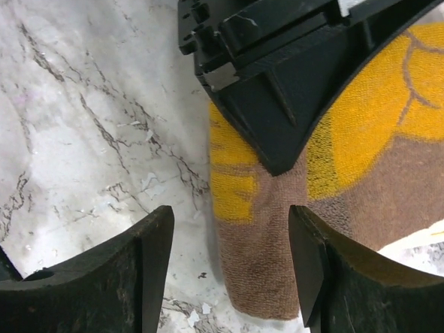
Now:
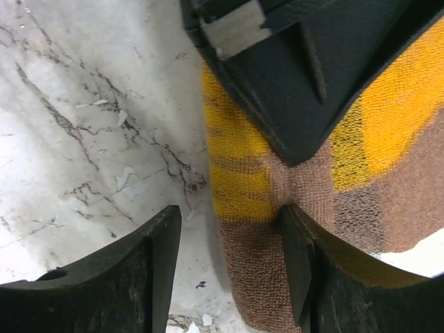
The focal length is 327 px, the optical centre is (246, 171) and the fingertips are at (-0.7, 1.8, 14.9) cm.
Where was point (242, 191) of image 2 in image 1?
[235, 194]
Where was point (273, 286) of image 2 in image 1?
[251, 276]
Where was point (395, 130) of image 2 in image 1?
[360, 152]
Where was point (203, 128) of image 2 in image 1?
[209, 144]
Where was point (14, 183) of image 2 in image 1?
[67, 180]
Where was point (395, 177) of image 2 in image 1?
[360, 189]
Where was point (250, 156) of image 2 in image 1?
[242, 164]
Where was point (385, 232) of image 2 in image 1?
[353, 234]
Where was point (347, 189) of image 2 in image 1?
[321, 198]
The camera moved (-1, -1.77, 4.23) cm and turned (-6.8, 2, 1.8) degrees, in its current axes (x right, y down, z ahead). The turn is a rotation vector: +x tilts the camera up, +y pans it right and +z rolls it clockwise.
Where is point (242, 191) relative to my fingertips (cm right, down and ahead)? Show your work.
In image 1: (235, 194)
Lens distortion: small
With the camera's turn undone = (235, 194) rotated by (6.8, -2, -1.8) degrees = (224, 156)
Disparity in y = 156 − 191 = -35 px
Pixels from centre = 156 − 171 = -15 px
Depth = (focal length × move down − pixels from centre × move ahead) / disparity = (327 × (-1.77) − (-15) × 4.23) / (-35) = (-578.79 − (-63.45)) / (-35) = -515.34 / (-35) = 14.7 cm
Right of the camera = (x − centre x) × depth / focal length = (242 − 246) × 14.7 / 327 = -0.2 cm
Down from the camera = (y − centre y) × depth / focal length = (191 − 171) × 14.7 / 327 = 0.9 cm
From the fingertips = (right, down, depth) − fingertips = (-0.2, 0.9, 14.7) − (-0.7, 1.8, 14.9) = (0.5, -0.9, -0.2) cm
Is that point where the fingertips would close? maybe
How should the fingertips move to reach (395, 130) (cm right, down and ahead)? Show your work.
In image 1: (360, 152)
Lens distortion: small
With the camera's turn undone = (360, 152) rotated by (6.8, -2, -1.8) degrees = (348, 110)
Disparity in x = 348 − 395 = -47 px
Pixels from centre = 348 − 246 = 102 px
Depth = (focal length × move right − pixels from centre × move ahead) / disparity = (327 × (-1) − 102 × 4.23) / (-47) = (-327 − 431.46) / (-47) = -758.46 / (-47) = 16.1 cm
Right of the camera = (x − centre x) × depth / focal length = (395 − 246) × 16.1 / 327 = 7.3 cm
Down from the camera = (y − centre y) × depth / focal length = (130 − 171) × 16.1 / 327 = -2.0 cm
From the fingertips = (right, down, depth) − fingertips = (7.3, -2.0, 16.1) − (-0.7, 1.8, 14.9) = (8.0, -3.8, 1.2) cm
Is that point where the fingertips would close? no
